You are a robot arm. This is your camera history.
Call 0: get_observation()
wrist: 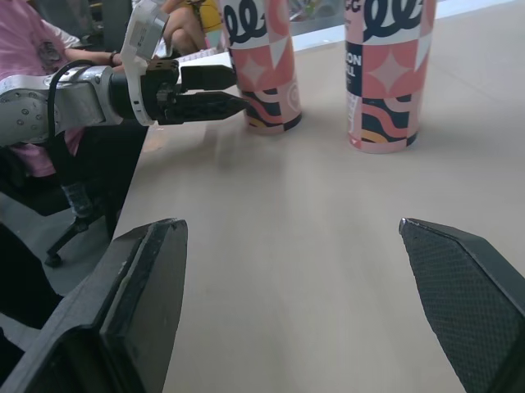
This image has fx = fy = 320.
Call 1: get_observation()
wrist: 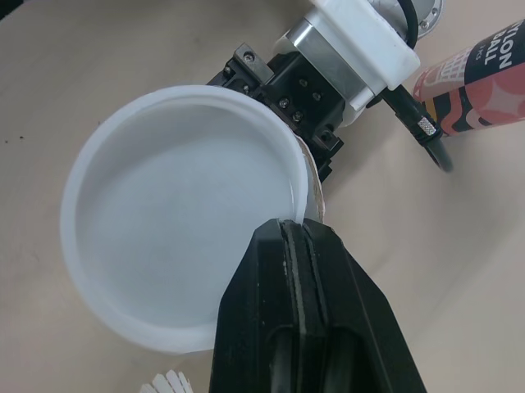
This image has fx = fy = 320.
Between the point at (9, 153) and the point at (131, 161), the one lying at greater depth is the point at (9, 153).
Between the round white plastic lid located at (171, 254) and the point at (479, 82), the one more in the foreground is the round white plastic lid located at (171, 254).
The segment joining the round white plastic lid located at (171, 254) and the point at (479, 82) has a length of 21.9 centimetres.
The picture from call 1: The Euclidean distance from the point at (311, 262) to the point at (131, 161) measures 6.4 centimetres.
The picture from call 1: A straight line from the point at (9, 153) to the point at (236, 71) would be 15.3 centimetres long.
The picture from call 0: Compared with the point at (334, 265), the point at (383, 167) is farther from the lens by 6.7 centimetres.
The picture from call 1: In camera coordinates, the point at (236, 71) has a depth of 15.0 centimetres.
